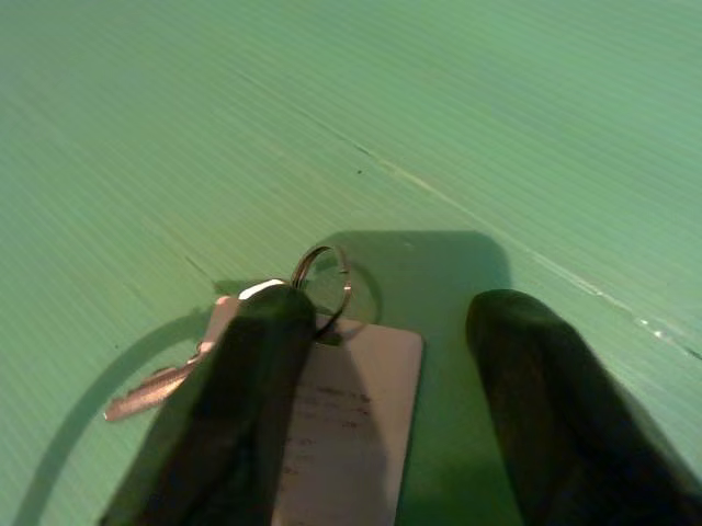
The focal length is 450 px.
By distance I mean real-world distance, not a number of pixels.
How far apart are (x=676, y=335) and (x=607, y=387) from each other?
0.048 m

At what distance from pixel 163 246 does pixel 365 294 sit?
6.0 centimetres

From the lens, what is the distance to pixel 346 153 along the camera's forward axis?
0.416 feet

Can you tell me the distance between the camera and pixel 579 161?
0.382 ft

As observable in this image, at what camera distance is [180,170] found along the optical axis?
13.5 centimetres

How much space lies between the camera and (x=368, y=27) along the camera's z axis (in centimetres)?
14.1

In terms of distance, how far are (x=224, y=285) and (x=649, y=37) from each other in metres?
0.138

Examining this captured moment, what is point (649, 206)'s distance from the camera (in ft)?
0.360

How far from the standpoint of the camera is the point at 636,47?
0.126 meters

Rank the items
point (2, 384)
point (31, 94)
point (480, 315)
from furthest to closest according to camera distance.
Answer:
point (31, 94)
point (2, 384)
point (480, 315)

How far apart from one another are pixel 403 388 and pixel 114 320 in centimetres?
8.0

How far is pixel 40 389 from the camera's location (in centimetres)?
11.9

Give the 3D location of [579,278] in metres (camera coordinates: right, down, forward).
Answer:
(0.053, 0.004, 0.106)

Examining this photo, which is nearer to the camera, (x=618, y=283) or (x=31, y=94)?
(x=618, y=283)

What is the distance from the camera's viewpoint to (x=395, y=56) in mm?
136

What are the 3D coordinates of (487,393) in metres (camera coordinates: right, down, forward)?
(0.030, 0.030, 0.100)

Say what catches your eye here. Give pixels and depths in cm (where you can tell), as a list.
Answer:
- silver key [155,388]: 11.0 cm
- pale rectangular tag [351,407]: 9.6 cm
- metal ring [324,279]

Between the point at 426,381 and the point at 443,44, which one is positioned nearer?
the point at 426,381
